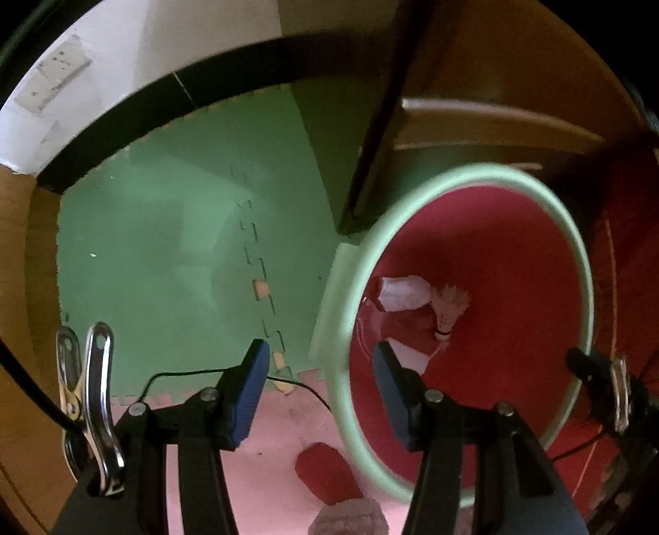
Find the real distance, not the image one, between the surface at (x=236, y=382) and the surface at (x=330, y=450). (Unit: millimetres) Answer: 365 millimetres
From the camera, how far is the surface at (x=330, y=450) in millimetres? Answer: 353 millimetres
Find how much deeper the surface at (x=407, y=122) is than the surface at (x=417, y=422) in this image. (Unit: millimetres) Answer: 50 millimetres
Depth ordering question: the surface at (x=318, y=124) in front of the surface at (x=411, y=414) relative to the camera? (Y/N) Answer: N
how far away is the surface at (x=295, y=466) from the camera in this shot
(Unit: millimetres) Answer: 348 millimetres
